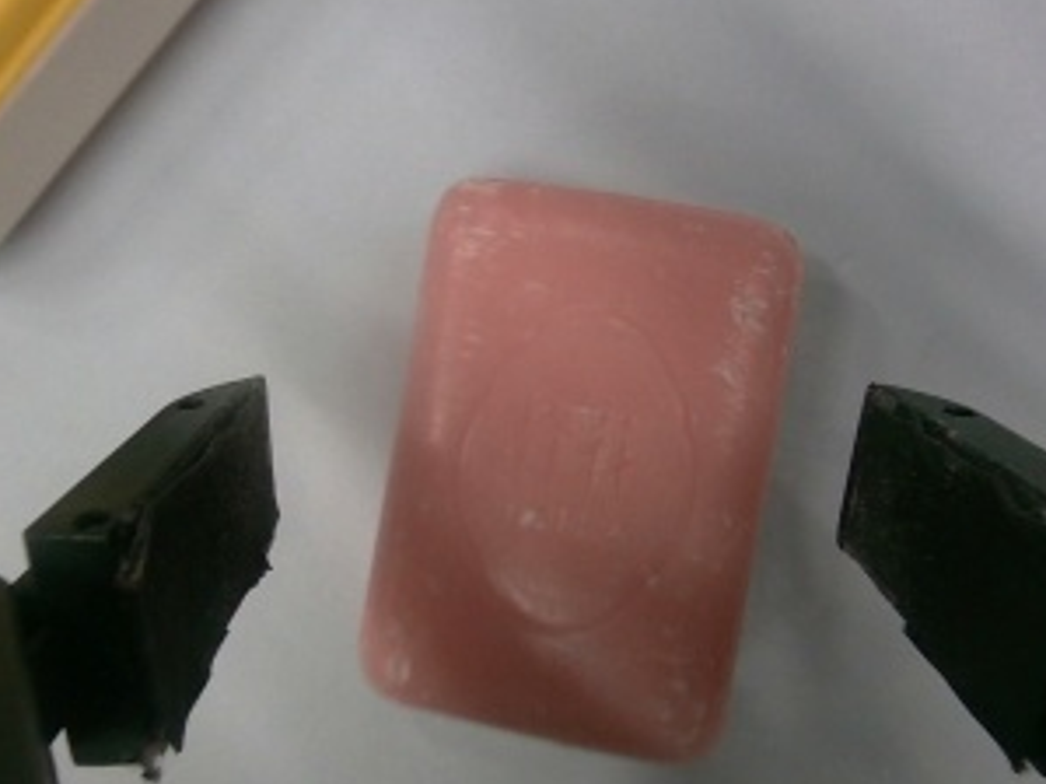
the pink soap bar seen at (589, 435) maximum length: 3.0 inches
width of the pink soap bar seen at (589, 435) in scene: 2.0 inches
